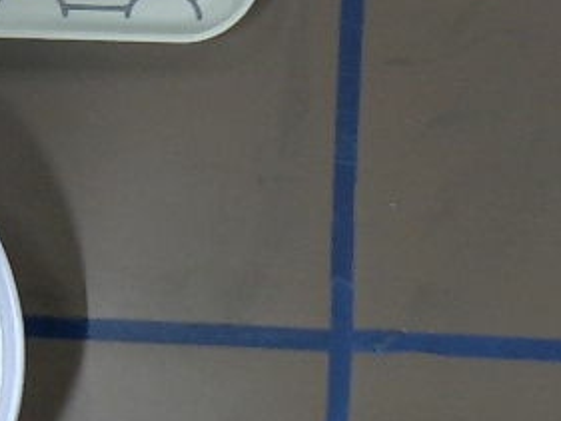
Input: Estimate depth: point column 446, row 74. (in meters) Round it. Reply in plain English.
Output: From the look of it, point column 446, row 74 is 0.39 m from the camera.
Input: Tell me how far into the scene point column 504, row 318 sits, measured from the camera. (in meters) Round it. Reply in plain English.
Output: From the look of it, point column 504, row 318 is 0.40 m from the camera.
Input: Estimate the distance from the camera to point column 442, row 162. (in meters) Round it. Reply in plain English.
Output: Along the camera's viewing axis, point column 442, row 162 is 0.39 m out.
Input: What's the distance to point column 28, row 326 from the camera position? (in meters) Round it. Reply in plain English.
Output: Seen from the camera, point column 28, row 326 lies at a depth of 0.41 m.
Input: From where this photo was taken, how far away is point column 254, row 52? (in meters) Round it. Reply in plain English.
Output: The camera sees point column 254, row 52 at a depth of 0.40 m.
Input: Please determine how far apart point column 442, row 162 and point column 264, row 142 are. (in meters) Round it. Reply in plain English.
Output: The real-world distance between point column 442, row 162 and point column 264, row 142 is approximately 0.08 m.
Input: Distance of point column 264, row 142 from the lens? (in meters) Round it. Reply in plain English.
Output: In this image, the depth of point column 264, row 142 is roughly 0.40 m.
